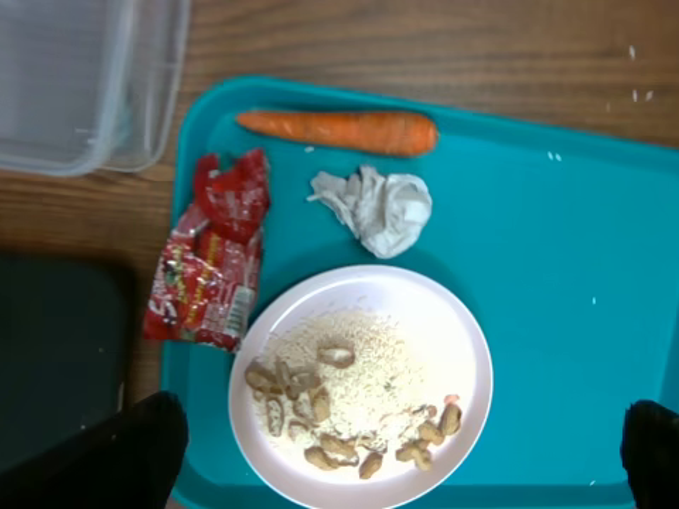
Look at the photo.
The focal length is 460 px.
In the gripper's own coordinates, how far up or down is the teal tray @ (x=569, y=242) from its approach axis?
down: 3.0 inches
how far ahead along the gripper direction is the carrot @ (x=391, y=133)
9.0 inches
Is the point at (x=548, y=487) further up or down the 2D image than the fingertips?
down
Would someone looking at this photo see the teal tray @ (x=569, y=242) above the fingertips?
yes
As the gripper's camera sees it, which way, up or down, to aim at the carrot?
up
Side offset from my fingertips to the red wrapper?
left: 4.9 inches
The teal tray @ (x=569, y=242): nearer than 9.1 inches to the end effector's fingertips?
no
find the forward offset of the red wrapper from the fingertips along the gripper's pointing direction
7.3 inches
